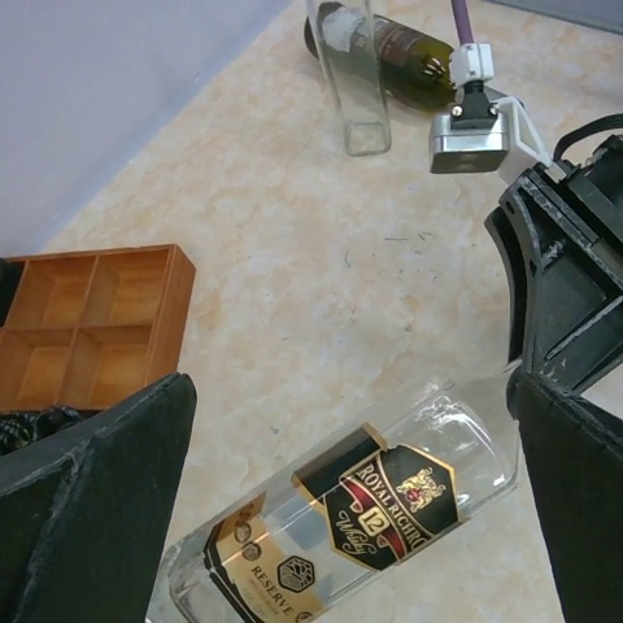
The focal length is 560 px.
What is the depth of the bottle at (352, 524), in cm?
27.0
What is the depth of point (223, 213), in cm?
64.2
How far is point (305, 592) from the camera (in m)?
0.270
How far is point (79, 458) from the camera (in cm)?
8.7
